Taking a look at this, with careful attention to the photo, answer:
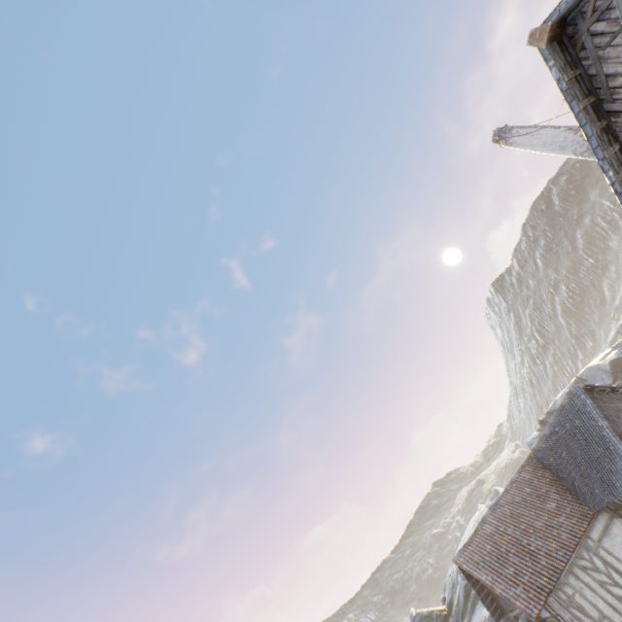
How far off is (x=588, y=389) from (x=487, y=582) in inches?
390

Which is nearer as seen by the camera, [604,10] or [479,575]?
[604,10]

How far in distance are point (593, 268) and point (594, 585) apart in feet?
294

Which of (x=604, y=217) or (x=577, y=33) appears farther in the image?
(x=604, y=217)

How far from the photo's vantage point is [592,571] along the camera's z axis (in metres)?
12.8

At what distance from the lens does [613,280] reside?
70.7 metres

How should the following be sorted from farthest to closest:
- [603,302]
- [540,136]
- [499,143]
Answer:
[603,302] → [499,143] → [540,136]

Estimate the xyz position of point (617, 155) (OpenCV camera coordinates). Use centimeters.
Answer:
(573, -291, 581)

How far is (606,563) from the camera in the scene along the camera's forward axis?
1291 centimetres

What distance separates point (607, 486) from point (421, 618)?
26.8 m

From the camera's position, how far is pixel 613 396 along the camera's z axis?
45.5ft

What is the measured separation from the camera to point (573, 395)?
14367mm

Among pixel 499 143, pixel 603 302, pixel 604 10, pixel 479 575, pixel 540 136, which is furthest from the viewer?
pixel 603 302

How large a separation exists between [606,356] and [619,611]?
24301 millimetres

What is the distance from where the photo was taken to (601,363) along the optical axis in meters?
28.3

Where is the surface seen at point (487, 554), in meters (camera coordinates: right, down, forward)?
(8.65, 11.94, 15.26)

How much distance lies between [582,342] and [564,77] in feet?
321

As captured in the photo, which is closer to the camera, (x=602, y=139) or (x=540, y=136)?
(x=602, y=139)

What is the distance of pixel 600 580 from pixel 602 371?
21616mm

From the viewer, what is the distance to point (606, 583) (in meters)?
12.5

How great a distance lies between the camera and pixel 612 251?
71812 mm

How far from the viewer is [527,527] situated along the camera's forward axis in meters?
15.3

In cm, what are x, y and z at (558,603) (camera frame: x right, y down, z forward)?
(980, 1158, 1233)
